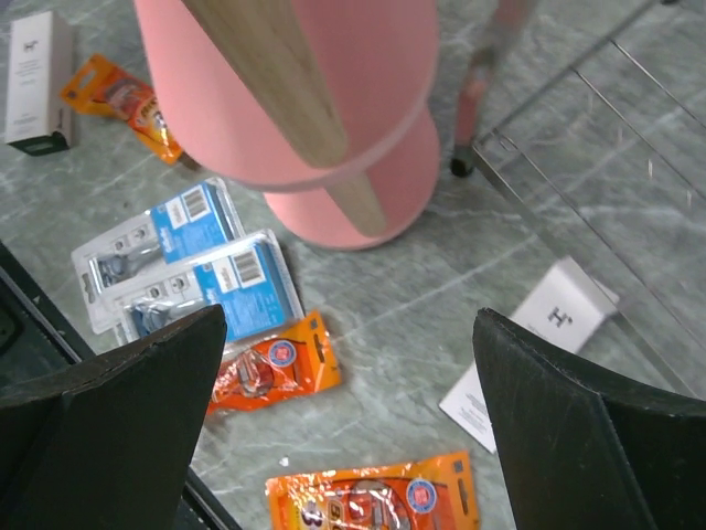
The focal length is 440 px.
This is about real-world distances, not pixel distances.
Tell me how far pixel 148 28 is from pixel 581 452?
330 millimetres

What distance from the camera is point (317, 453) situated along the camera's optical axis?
15.94 inches

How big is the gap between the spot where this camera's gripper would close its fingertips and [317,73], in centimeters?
10.1

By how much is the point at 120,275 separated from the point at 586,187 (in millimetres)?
487

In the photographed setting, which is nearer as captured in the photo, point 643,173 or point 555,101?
point 643,173

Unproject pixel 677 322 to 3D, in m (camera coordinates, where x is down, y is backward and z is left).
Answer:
(0.052, -0.370, -0.274)

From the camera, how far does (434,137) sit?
41.6 centimetres

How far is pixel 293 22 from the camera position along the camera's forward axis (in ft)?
0.495

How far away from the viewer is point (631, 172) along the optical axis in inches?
15.71

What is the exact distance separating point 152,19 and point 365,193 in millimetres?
180

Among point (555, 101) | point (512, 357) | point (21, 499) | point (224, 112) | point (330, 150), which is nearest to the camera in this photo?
point (21, 499)

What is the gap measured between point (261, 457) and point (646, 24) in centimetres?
56.4

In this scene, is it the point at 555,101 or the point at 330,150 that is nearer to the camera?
the point at 330,150

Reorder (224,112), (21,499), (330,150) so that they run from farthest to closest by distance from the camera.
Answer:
(224,112) > (330,150) > (21,499)

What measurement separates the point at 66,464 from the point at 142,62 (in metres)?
0.572

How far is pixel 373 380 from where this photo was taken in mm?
408

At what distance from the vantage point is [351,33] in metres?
0.250

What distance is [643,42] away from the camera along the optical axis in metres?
0.419

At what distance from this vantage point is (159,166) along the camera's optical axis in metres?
0.492

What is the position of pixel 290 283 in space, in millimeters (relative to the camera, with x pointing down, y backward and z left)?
(20, -427, 69)

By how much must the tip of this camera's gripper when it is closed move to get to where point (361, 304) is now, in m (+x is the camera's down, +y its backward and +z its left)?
(0.022, -0.273, -0.006)

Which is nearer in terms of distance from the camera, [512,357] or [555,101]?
[512,357]

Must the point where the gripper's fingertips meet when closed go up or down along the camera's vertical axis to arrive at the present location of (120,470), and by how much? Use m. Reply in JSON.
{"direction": "down", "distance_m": 0.024}

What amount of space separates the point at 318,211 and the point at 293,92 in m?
0.239

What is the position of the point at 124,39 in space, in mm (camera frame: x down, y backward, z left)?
(-278, -535, 295)

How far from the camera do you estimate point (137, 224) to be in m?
0.484

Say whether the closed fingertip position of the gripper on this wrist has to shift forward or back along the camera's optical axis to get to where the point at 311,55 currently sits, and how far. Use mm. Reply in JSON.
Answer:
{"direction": "forward", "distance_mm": 19}
